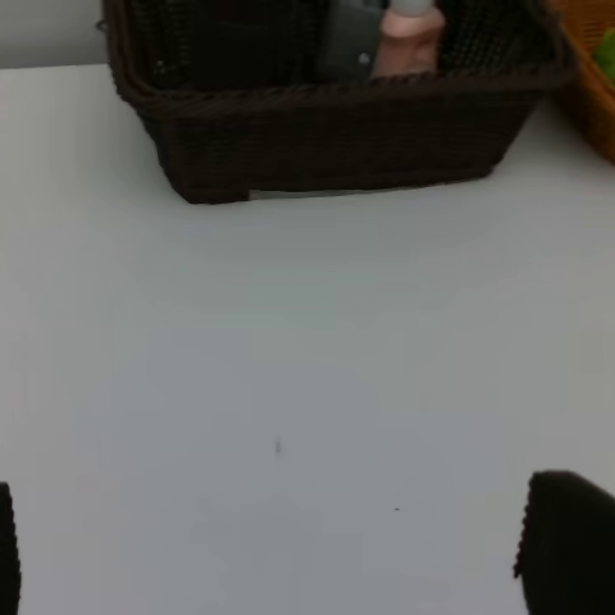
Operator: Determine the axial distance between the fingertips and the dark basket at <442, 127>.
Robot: Approximately 405mm.
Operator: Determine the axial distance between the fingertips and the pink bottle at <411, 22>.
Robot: Approximately 428mm.
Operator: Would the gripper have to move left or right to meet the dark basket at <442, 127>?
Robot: Right.
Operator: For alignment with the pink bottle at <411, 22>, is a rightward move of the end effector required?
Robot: Yes.
